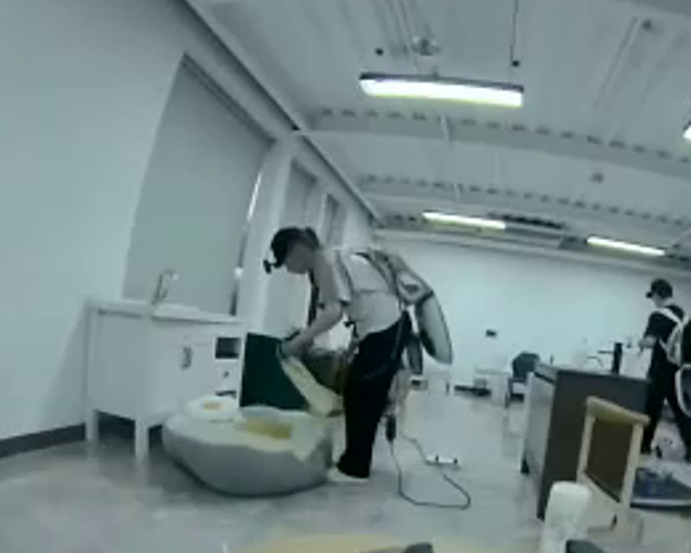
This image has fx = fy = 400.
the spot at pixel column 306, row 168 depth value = 4.8 meters
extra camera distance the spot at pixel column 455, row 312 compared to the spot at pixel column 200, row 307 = 0.9 meters
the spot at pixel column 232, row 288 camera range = 4.0 meters
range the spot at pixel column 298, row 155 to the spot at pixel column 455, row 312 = 2.5 meters
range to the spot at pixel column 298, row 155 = 4.5 meters
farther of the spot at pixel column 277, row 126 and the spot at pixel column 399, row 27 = The spot at pixel column 277, row 126
